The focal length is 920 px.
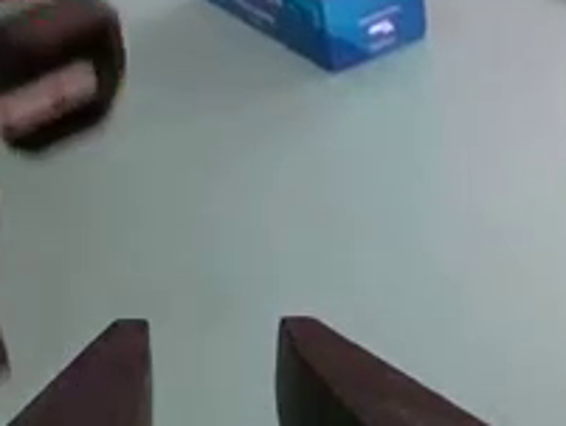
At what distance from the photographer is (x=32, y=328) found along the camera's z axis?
0.375m

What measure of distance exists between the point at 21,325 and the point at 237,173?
5.19 inches

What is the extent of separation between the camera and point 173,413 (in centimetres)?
32.9

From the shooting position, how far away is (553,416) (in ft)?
1.011

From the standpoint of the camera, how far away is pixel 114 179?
0.458m

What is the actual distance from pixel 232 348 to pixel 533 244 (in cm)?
12.7

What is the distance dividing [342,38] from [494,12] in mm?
98

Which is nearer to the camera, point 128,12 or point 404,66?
point 404,66

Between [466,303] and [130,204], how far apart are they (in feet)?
0.547

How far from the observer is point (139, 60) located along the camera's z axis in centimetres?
55.8

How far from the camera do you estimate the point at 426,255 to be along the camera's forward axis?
384mm

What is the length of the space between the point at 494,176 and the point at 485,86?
0.078 meters

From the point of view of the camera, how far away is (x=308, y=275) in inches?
15.09

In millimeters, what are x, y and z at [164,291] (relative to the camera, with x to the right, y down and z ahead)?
(-51, 33, 384)

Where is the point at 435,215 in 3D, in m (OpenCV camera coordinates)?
(0.063, 0.001, 0.404)

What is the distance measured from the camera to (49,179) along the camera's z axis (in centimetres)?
46.5

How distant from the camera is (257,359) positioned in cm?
34.7

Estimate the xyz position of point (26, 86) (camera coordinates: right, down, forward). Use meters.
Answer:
(-0.086, -0.042, 0.298)

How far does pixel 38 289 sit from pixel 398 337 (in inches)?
6.18
